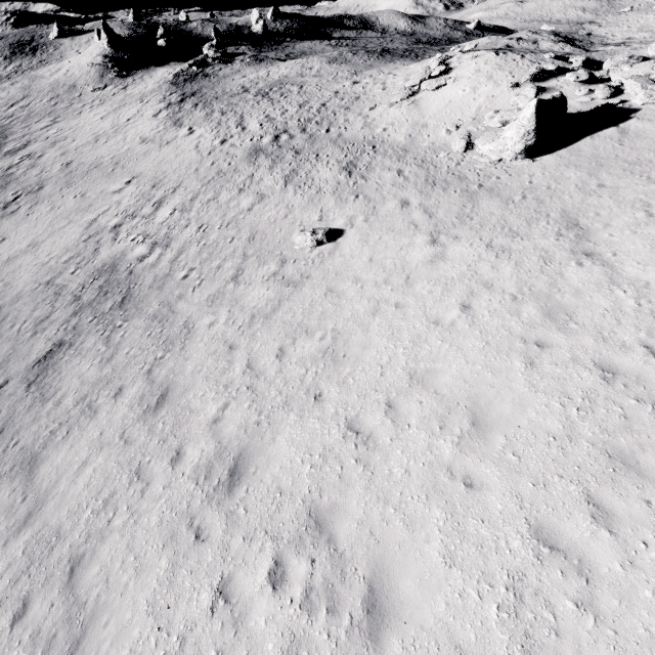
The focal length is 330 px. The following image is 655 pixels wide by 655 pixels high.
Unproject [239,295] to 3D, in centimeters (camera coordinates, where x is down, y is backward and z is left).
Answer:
(-135, -1371, 366)

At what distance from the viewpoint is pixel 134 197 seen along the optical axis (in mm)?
21906

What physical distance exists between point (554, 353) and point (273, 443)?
7396mm

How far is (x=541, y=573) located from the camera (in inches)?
210

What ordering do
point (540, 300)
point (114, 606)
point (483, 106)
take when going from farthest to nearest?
point (483, 106) → point (540, 300) → point (114, 606)

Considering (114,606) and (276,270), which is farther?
(276,270)

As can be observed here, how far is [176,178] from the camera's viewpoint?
74.5 feet

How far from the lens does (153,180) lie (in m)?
23.0

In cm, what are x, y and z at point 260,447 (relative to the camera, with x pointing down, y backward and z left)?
(313, -852, 174)

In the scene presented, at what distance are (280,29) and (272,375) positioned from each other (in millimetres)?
101179

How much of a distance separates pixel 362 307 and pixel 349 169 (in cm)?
1122

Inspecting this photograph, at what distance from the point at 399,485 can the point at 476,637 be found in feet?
8.17

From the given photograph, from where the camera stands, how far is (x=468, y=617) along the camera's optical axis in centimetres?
525

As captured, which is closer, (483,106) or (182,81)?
(483,106)

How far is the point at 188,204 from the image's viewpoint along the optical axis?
20.2m

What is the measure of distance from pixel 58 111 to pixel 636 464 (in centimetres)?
5534

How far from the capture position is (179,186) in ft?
71.8

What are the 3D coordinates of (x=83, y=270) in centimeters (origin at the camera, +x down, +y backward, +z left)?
(-303, -1745, 1301)

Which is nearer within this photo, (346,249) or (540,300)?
(540,300)

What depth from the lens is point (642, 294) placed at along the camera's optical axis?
28.0 ft

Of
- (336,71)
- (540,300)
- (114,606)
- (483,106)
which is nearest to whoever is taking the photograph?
(114,606)

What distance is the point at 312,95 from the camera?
1142 inches

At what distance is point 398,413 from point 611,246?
28.2ft
